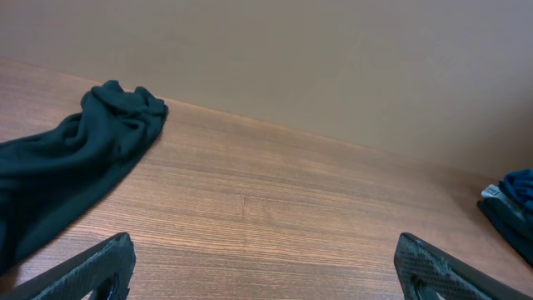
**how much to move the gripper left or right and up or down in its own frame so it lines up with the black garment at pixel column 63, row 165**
left by 209 millimeters and down by 62 millimeters

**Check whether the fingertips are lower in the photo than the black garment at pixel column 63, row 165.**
yes

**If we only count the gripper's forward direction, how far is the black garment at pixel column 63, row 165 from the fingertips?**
169 millimeters

